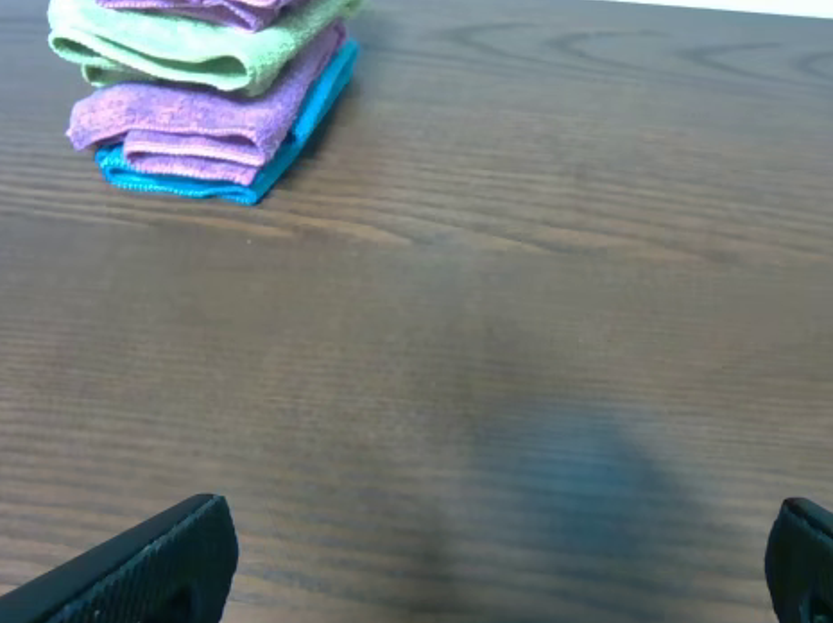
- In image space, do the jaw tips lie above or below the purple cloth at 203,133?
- Below
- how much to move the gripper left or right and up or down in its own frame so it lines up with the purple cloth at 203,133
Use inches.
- Left by 6.0 in / up by 1.1 in
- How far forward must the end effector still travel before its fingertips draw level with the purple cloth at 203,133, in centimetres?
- Approximately 24.1 cm
